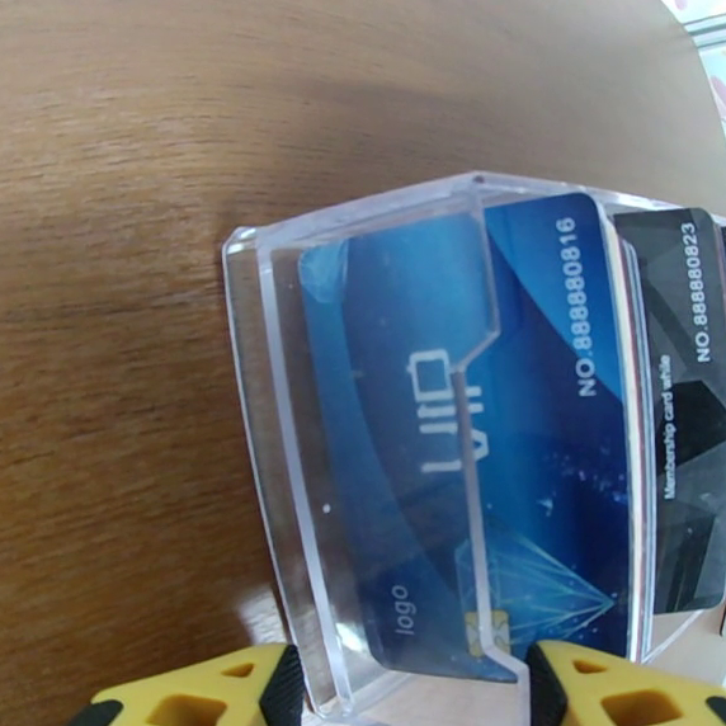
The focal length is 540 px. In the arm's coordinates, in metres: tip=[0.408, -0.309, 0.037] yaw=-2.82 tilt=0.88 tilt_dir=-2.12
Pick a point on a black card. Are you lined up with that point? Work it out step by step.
Black card: pixel (674, 245)
Going straight down, the gripper lands at: (433, 658)
Error right in the image ~ 0.024 m
Error up in the image ~ 0.075 m
Image right, in the arm's axes = (cos(yaw), sin(yaw)) = (cos(-2.82), sin(-2.82)) = (-0.949, -0.316)
Image up, in the arm's axes = (-sin(yaw), cos(yaw)) = (0.316, -0.949)
Move = error right * image right + error up * image up = 0.024 * (-0.949, -0.316) + 0.075 * (0.316, -0.949) = (0.001, -0.079) m
Goal = tip + move = (0.408, -0.309) + (0.001, -0.079) = (0.409, -0.388) m
Length of the move = sqrt(0.001**2 + (-0.079)**2) = 0.079 m
Lined up (within 0.02 m)? 0.079 >= 0.02, so no
